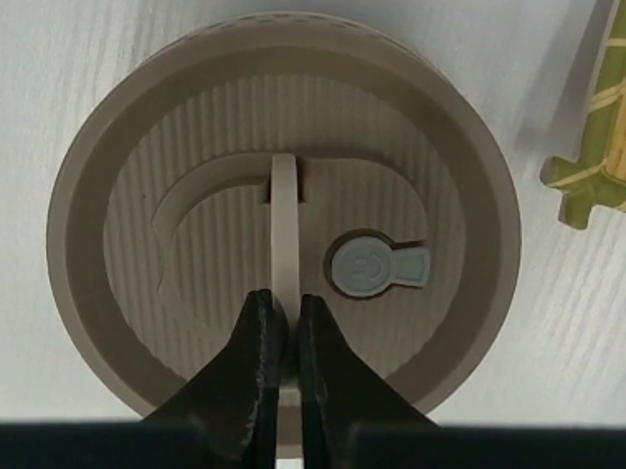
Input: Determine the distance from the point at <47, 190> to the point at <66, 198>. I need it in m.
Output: 0.082 meters
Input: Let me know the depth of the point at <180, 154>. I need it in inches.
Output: 6.0 inches
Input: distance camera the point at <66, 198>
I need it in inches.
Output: 6.0 inches
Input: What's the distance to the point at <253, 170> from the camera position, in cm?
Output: 15.2 centimeters
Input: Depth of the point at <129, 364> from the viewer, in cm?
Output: 16.4 centimeters
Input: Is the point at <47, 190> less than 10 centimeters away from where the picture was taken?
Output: no
